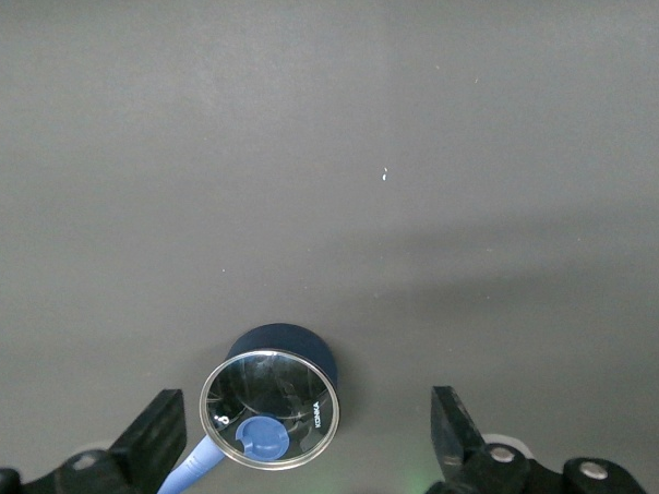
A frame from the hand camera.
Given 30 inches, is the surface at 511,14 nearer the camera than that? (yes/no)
yes
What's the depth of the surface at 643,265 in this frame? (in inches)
21.0 inches or so.
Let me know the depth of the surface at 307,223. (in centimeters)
Roughly 53.8 centimeters.
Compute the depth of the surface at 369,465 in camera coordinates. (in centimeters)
63.5 centimeters or so.
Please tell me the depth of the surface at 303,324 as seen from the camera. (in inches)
The surface at 303,324 sits about 22.7 inches away.
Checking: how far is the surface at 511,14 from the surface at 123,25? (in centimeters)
~43.5 centimeters
